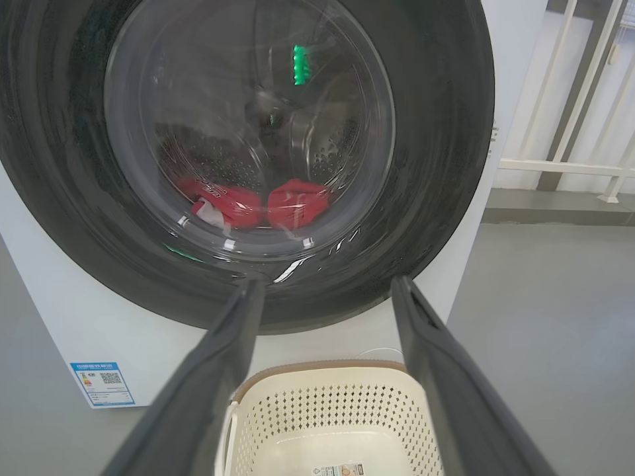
**I need to know: is the spot at x=103, y=58 over 10 cm from the camera?**
yes

**Find which of the spot at x=518, y=185 and the spot at x=116, y=295 lies farther from the camera. Tell me briefly.**
The farther one is the spot at x=518, y=185.

**Depth reading at the spot at x=524, y=135? Tell me briefly.**
Its depth is about 129 cm.

**Give an estimate of the distance between the spot at x=103, y=58 and the spot at x=158, y=209. Tell me briefly.**
~16 cm

**Could you tell me how far apart the spot at x=454, y=186 and the spot at x=23, y=223 really are? Tell me briefly.**
approx 47 cm

**The spot at x=454, y=186 — depth? Tell me briefly.**
The camera is 34 cm from the spot at x=454, y=186.

**I want to know how far the spot at x=23, y=223 is from the camera. Tell me briefly.**
Close to 36 cm.

